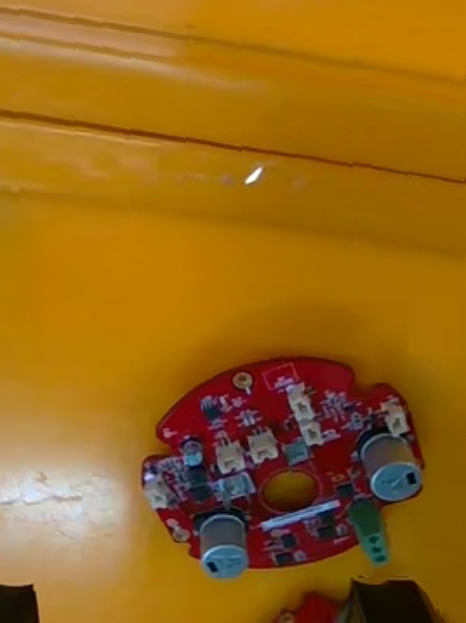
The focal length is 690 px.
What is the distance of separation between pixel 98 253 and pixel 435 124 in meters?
0.11

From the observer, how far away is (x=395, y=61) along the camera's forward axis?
0.20 m

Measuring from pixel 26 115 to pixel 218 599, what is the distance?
0.20 m

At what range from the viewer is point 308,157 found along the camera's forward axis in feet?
0.46

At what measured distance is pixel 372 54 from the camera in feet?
0.64

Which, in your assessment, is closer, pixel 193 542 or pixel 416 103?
pixel 416 103

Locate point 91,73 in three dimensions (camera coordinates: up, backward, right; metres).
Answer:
(0.048, -0.135, -0.029)

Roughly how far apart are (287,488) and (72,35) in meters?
0.16

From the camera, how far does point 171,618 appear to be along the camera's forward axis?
0.874ft

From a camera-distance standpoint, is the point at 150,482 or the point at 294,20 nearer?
the point at 294,20

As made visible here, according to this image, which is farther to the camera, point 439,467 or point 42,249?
point 439,467

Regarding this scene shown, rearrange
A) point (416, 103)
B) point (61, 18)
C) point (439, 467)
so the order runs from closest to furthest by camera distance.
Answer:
point (416, 103) < point (61, 18) < point (439, 467)

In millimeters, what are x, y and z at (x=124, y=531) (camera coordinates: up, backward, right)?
(-80, -251, -40)

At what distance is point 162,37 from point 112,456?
14.0cm

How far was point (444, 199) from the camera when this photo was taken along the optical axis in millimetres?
145

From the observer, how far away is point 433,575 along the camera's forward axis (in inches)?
10.28

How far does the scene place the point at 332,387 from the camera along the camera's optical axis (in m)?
0.22

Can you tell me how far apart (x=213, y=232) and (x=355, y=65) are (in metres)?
0.06

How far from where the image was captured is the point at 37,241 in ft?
0.69

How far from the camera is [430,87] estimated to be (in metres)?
0.19

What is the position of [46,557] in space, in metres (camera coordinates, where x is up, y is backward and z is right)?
(-0.092, -0.255, -0.070)

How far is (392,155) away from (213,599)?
0.19 metres

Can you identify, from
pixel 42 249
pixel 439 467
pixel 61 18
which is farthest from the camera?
pixel 439 467
